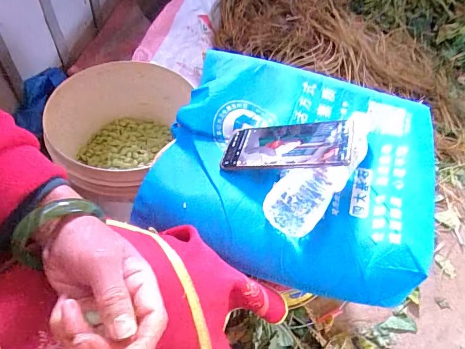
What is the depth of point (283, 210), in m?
0.451
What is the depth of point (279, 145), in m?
0.459
